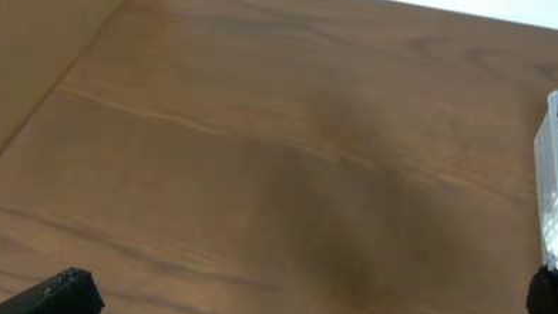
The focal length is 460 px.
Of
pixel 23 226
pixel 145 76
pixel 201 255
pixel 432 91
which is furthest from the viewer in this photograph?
pixel 145 76

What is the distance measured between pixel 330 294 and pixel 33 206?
39.6 cm

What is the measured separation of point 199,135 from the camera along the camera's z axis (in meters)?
0.661

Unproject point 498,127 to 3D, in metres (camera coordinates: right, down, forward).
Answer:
(0.309, -0.042, 0.627)

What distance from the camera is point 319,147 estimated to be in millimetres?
633

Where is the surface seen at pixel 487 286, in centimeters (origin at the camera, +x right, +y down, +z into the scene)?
(23.5, 14.6, 51.3)

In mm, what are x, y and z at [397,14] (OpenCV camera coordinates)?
(204, -244, 766)

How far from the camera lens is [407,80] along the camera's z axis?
68.5cm

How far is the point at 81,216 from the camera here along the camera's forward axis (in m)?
0.604

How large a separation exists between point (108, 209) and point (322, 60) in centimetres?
37.7

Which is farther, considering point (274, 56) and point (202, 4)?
point (202, 4)

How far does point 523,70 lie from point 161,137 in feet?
1.807

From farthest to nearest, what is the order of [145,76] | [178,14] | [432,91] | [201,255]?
[178,14]
[145,76]
[432,91]
[201,255]

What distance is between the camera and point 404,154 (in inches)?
24.27

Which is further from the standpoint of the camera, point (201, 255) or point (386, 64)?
point (386, 64)

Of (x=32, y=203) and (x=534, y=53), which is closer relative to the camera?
(x=32, y=203)

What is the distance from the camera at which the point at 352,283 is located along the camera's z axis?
0.529 meters

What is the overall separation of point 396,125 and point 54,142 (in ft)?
1.588

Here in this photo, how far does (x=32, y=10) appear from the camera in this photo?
2.142 ft

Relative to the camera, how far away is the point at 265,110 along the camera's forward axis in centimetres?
67.6

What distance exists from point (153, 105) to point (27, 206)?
0.693 feet

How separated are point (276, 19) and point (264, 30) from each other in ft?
0.110

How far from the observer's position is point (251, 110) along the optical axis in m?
0.678
